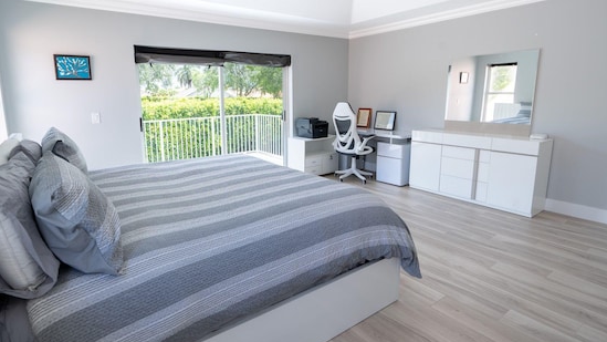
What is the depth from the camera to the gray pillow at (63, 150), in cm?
193.8
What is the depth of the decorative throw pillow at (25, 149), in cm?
194.7
